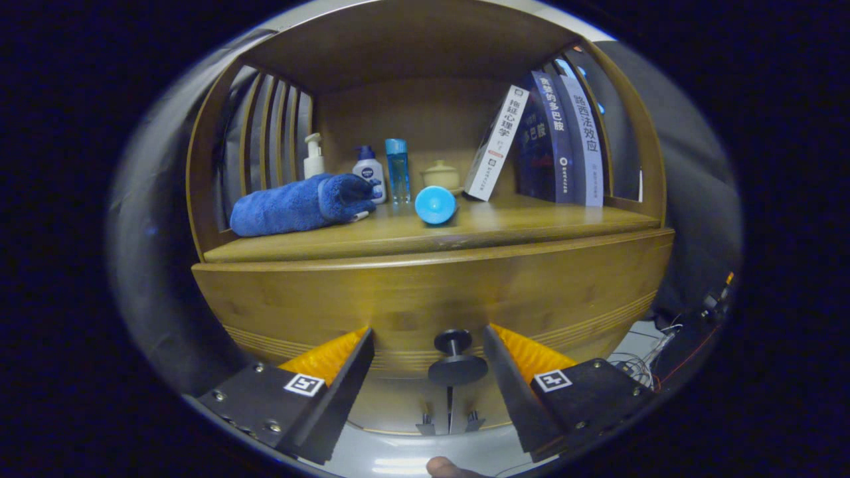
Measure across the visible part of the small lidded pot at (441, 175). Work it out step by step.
Physical size ~ 6.8 cm
Opposite edges: (424, 170), (461, 180)
Apparent size = sqrt((461 - 424)**2 + (180 - 170)**2) = 38 px
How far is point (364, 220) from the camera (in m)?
0.23
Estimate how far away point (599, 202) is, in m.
0.23
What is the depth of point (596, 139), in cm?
19.6
